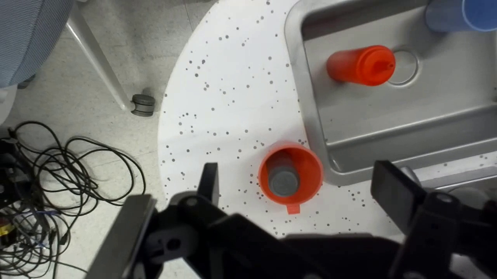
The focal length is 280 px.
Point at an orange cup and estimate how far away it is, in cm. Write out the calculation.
Position in the image: (308, 170)
Edges: (270, 199), (310, 150)
Size in the image = √((310 - 270)² + (199 - 150)²) = 63 px
True size ≈ 5.2 cm
Distance from the camera = focal length × true size / size in the image = 280 × 5.2 / 63 = 23.1 cm
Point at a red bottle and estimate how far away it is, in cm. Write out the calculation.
Position in the image: (359, 66)
Edges: (357, 49), (363, 85)
Size in the image = √((363 - 357)² + (85 - 49)²) = 36 px
True size ≈ 3.3 cm
Distance from the camera = focal length × true size / size in the image = 280 × 3.3 / 36 = 25.7 cm
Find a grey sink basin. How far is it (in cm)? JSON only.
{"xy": [310, 108], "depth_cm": 25.9}
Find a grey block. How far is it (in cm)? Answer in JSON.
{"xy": [284, 183], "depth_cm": 22.7}
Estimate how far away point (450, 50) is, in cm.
30.1
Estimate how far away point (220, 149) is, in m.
0.285
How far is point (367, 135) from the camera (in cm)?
32.6
